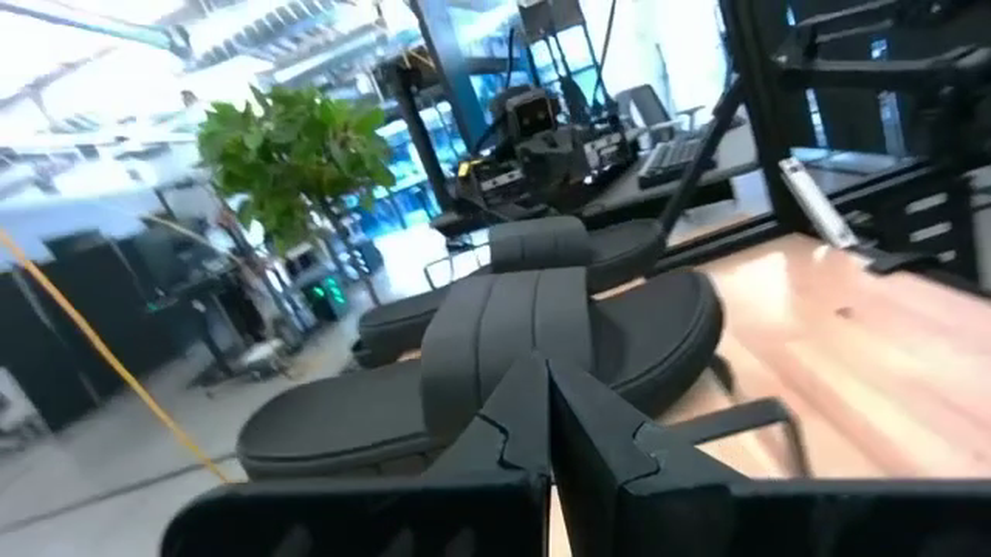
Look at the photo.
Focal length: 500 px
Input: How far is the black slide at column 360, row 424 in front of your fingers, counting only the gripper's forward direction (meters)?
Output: 0.106 m
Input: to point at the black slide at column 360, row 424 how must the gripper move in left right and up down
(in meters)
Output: 0.078 m to the left; 0.090 m down
